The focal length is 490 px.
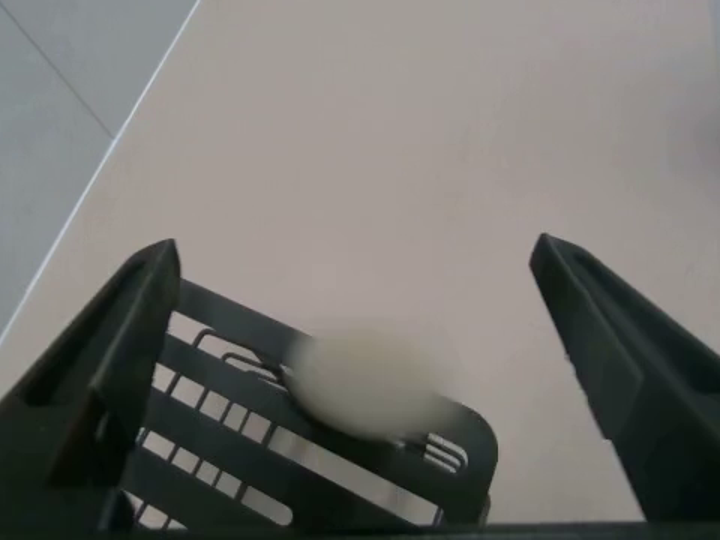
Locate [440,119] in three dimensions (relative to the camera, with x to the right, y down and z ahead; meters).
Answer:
(0.078, -0.150, 0.497)

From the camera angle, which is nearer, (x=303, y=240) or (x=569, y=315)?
(x=569, y=315)

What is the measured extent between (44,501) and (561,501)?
1.037 feet

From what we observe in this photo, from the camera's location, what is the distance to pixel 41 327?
45.0cm

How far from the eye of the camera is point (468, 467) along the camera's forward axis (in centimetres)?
13.9

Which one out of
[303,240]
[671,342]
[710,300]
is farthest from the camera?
[303,240]

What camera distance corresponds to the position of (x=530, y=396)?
0.34 m

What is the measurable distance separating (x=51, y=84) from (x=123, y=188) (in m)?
0.12

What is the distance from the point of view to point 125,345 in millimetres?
90

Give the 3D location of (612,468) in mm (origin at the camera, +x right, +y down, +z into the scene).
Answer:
(155, 123, 311)

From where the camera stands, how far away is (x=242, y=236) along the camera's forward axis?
0.47 metres

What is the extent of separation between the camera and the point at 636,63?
490mm

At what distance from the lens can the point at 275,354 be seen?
0.16 m

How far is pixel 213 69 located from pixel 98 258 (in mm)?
297

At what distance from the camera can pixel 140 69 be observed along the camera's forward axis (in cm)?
58.9

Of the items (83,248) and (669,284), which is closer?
(669,284)

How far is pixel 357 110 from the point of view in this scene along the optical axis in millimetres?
530

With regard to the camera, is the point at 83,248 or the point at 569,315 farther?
the point at 83,248

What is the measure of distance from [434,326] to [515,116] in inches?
9.14

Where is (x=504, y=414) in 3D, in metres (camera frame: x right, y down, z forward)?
(0.097, 0.098, 0.339)

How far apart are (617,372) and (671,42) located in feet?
1.73

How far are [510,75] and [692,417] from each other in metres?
0.50

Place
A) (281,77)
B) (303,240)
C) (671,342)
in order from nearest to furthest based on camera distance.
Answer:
(671,342) < (303,240) < (281,77)
